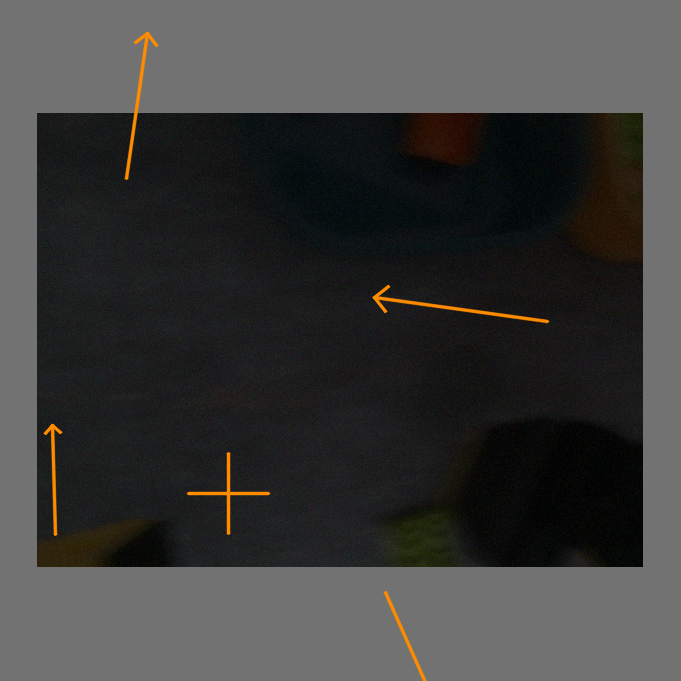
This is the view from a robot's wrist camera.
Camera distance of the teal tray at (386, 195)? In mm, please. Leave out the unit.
284
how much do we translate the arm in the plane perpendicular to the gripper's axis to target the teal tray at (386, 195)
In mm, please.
15 left and 23 up
